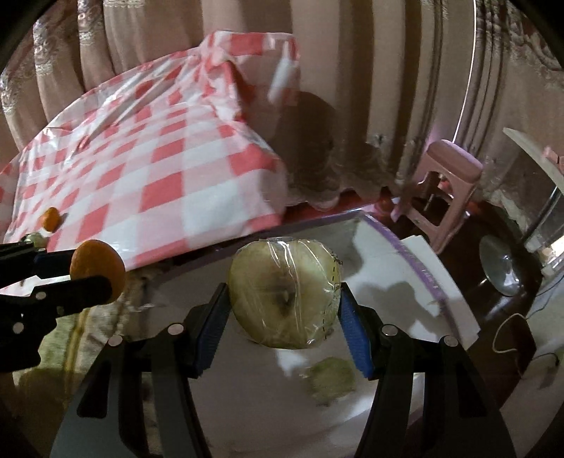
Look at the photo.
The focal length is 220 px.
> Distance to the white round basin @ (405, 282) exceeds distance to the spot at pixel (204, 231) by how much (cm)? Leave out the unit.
6.6
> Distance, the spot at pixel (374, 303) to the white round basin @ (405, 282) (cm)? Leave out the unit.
8.1
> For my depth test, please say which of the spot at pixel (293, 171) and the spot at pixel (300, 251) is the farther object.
spot at pixel (293, 171)
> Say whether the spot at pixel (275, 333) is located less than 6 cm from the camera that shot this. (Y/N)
N
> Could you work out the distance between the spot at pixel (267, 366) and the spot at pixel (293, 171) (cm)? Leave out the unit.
73.6
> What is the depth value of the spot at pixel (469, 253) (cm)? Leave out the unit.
88.9
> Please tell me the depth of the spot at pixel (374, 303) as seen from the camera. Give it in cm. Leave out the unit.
30.9
